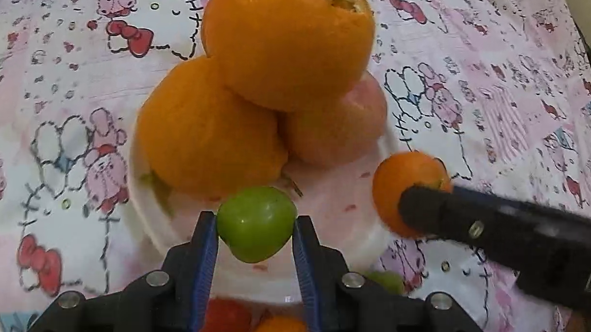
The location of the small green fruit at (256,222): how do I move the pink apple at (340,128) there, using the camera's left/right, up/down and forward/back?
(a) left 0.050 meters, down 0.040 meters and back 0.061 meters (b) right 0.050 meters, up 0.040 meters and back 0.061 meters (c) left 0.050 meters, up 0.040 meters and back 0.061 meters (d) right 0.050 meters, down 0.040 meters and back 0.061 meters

a

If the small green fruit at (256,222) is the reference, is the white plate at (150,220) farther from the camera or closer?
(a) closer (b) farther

b

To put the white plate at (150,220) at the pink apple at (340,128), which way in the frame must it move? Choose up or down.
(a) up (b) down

a

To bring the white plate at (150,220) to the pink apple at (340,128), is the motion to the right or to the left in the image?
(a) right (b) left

a

